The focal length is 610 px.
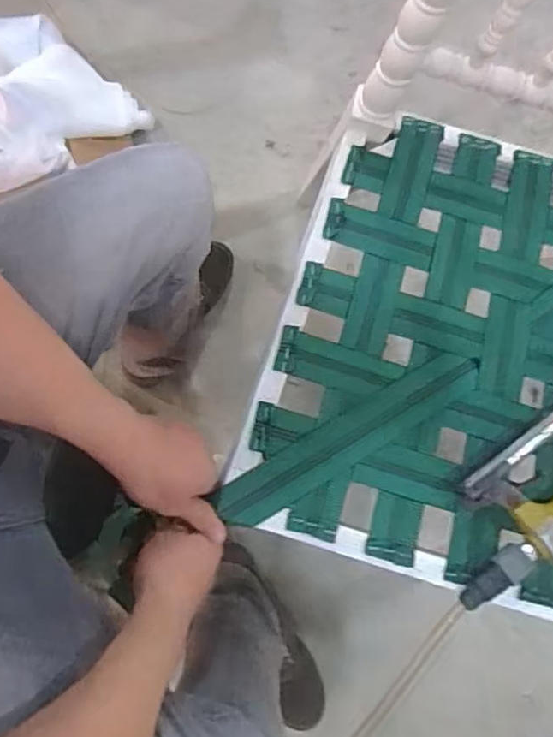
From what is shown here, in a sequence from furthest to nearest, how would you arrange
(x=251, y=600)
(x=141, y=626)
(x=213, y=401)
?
1. (x=213, y=401)
2. (x=251, y=600)
3. (x=141, y=626)

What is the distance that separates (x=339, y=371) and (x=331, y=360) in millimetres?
13

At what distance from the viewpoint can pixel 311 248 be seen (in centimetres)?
63.0

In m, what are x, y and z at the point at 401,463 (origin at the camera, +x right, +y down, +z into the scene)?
(0.117, 0.085, 0.629)

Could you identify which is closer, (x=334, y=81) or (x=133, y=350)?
(x=133, y=350)

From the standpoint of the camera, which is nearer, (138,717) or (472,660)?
(138,717)

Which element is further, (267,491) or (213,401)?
(213,401)

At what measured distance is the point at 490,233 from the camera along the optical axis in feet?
2.186

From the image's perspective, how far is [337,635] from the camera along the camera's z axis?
104.1 cm

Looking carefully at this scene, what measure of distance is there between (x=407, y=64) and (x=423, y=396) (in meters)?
0.325

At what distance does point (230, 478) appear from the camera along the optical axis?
60.4 cm

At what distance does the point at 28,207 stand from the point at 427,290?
40.5 cm

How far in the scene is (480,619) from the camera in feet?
3.614

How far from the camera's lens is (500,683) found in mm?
1086

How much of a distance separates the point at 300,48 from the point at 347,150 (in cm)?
59.0

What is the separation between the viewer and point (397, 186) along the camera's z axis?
0.655 meters

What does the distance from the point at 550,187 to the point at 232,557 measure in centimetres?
65.1

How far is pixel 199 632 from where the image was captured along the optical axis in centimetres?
78.7

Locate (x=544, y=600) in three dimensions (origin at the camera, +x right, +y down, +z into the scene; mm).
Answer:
(238, 202, 626)

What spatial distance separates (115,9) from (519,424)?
100.5cm

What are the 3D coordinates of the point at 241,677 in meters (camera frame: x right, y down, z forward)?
(-0.040, 0.300, 0.663)

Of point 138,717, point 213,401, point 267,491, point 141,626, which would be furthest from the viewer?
point 213,401

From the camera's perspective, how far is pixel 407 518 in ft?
2.048
